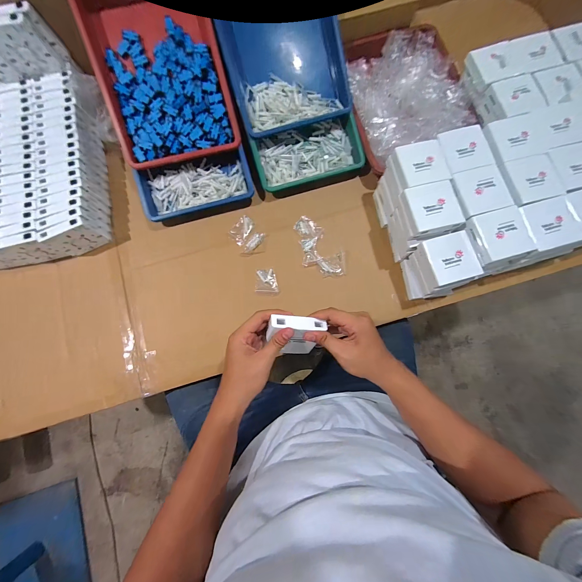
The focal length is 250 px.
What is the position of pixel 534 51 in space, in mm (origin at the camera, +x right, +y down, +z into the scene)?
(500, -490, 512)

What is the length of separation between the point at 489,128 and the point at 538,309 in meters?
1.17

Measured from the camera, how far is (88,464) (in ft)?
3.63

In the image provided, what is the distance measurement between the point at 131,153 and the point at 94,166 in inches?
4.64

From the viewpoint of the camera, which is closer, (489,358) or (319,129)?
(319,129)

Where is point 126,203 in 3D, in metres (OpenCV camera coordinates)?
(-0.380, -0.202, 0.578)

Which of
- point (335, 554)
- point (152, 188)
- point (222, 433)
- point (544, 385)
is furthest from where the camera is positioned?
point (544, 385)

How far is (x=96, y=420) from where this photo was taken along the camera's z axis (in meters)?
1.14

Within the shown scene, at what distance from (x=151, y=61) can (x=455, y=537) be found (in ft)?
2.81

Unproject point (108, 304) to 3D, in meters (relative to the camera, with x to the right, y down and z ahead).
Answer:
(-0.387, 0.028, 0.530)

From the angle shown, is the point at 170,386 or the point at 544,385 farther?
the point at 544,385

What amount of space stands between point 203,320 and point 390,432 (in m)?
0.42

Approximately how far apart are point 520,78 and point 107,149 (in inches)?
36.00

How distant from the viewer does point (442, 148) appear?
1.514 ft

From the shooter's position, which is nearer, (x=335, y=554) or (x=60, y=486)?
(x=335, y=554)

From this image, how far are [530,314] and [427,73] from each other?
1.24 m

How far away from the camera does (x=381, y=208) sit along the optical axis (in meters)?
0.56

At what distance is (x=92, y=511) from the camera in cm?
107.6

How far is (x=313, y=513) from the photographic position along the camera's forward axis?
0.26 metres

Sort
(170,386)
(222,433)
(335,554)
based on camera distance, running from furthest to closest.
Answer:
(170,386) > (222,433) > (335,554)

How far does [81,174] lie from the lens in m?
0.51

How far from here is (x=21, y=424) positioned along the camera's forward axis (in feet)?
1.58

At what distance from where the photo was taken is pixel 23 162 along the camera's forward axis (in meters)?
0.50
